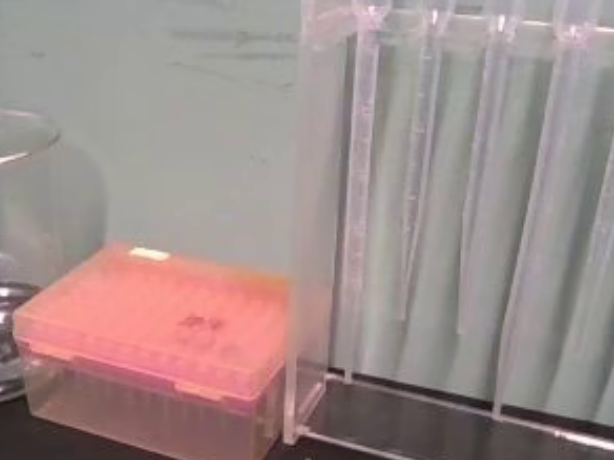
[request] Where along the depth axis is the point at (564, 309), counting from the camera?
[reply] 365 millimeters
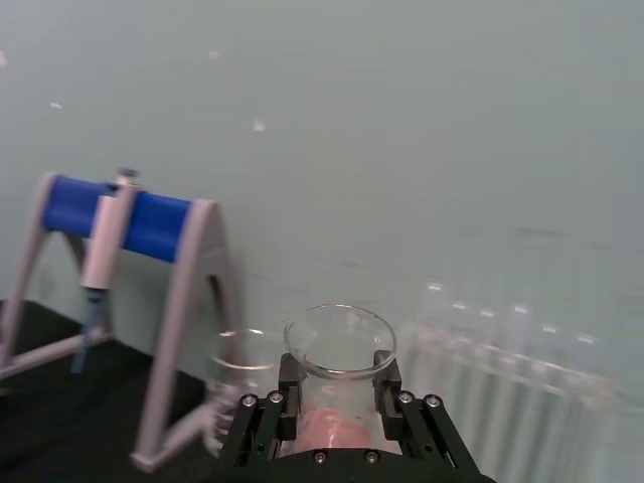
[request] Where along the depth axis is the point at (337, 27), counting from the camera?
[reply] 415 millimeters
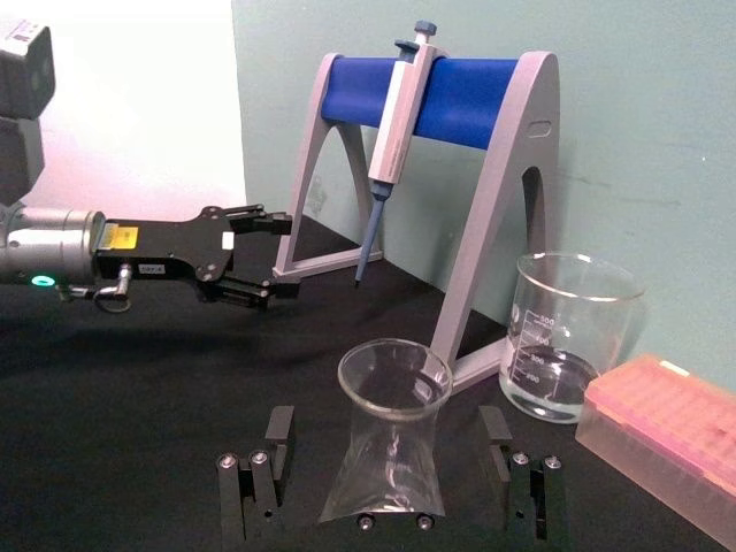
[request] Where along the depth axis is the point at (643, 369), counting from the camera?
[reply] 351 millimeters
